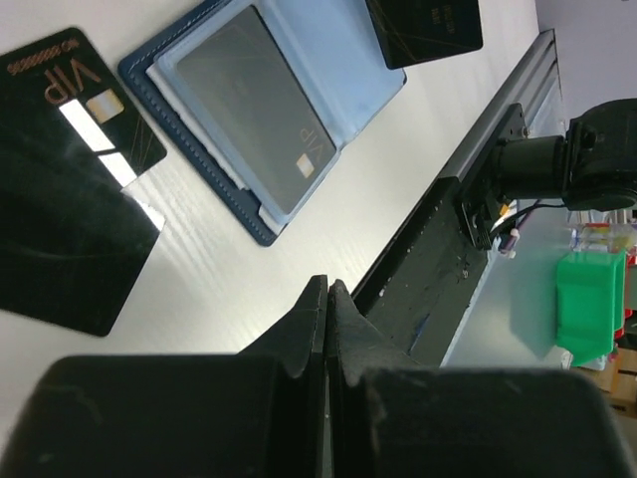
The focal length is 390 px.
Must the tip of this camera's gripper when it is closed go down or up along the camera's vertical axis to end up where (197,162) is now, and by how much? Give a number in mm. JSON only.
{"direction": "up", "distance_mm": 53}

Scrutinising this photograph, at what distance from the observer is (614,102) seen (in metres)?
0.33

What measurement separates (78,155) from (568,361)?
76.2 centimetres

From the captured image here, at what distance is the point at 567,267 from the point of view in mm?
631

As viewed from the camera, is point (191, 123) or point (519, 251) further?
point (519, 251)

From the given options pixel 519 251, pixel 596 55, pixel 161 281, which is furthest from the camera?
pixel 596 55

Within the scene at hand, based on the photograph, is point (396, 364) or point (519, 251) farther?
point (519, 251)

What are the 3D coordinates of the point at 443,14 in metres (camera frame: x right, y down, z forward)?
(0.062, -0.117, 0.200)

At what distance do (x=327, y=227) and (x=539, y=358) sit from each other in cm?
54.1

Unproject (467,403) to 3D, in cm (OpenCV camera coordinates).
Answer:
(1.2, 1.3, 3.1)

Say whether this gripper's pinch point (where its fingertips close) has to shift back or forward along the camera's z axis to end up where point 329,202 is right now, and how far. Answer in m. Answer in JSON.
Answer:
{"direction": "forward", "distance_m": 0.090}

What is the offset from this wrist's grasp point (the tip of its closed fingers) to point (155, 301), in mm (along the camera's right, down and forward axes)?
(-72, 7, 14)

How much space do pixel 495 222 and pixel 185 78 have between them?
0.35 m

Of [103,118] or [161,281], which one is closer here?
[103,118]

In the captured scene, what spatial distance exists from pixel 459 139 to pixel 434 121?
0.05 meters

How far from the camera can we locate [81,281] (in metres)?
0.14

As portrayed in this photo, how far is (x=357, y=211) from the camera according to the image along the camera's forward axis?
0.26 meters

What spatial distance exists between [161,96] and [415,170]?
0.687 ft

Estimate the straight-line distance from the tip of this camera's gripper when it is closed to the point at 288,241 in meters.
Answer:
0.07

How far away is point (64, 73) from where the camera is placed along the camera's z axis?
0.14 m

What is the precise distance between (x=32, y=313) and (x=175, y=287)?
0.05 meters

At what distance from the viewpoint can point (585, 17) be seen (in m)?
0.54

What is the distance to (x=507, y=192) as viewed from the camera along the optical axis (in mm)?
403

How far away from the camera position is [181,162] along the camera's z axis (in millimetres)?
168

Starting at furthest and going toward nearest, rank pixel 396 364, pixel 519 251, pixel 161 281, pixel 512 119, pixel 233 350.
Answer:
pixel 519 251 > pixel 512 119 > pixel 233 350 > pixel 161 281 > pixel 396 364

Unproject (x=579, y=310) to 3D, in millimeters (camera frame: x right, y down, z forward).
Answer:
(415, 114, 624)

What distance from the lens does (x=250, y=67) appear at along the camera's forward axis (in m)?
0.18
